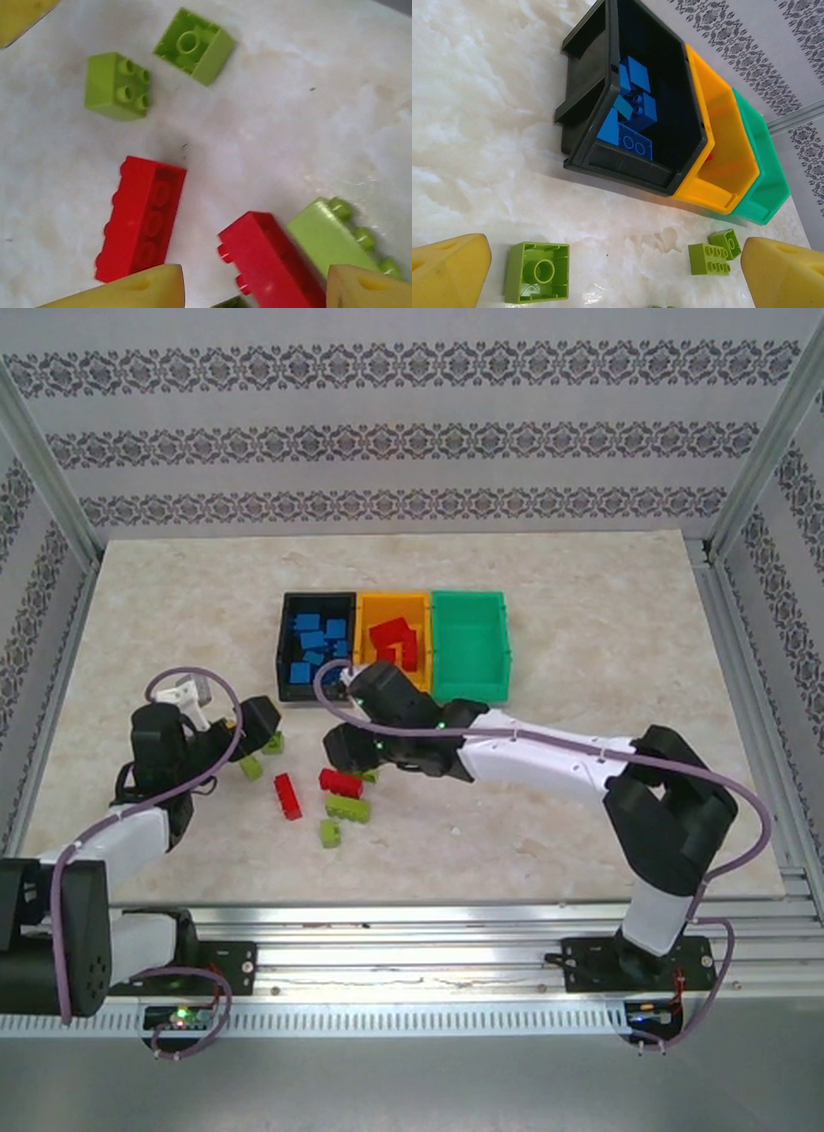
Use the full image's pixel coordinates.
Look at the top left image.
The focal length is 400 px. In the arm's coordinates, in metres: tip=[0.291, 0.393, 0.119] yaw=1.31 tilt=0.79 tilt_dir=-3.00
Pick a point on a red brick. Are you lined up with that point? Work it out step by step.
Red brick: at (274, 286)
Spot straight below the gripper: (322, 265)
Error right in the picture ≈ -0.020 m
Error up in the picture ≈ -0.009 m
Picture right, in the arm's axes = (cos(yaw), sin(yaw)) = (cos(1.31), sin(1.31)) = (0.258, 0.966)
Picture up, in the arm's axes = (-sin(yaw), cos(yaw)) = (-0.966, 0.258)
Move = error right * picture right + error up * picture up = -0.020 * (0.258, 0.966) + (-0.009) * (-0.966, 0.258) = (0.004, -0.022) m
Goal = tip + move = (0.291, 0.393) + (0.004, -0.022) = (0.295, 0.371) m
Length of the move = sqrt(0.004^2 + (-0.022)^2) = 0.022 m
Lined up (within 0.02 m)? 0.022 >= 0.02, so no
